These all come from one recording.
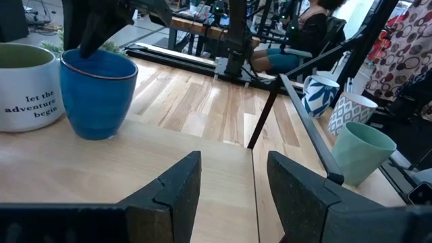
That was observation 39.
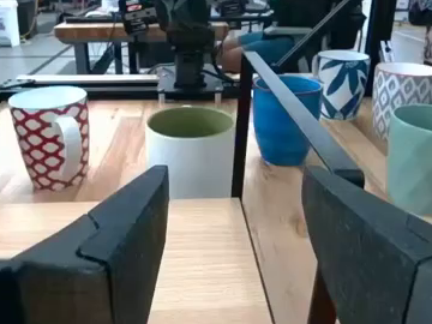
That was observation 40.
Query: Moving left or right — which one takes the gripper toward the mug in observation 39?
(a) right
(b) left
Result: b
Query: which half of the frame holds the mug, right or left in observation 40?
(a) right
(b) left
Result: b
